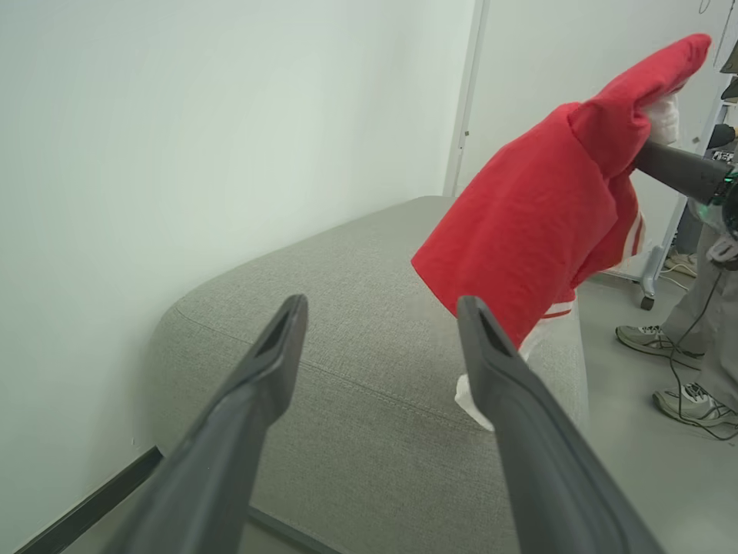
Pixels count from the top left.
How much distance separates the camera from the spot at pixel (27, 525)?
437 mm or so.
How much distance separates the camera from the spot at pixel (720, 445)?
818 mm or so.
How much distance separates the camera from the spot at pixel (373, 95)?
940 mm or so.
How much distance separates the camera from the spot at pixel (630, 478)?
715 mm or so.
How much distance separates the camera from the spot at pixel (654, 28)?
1310 mm or so.
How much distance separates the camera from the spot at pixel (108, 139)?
424 mm or so.
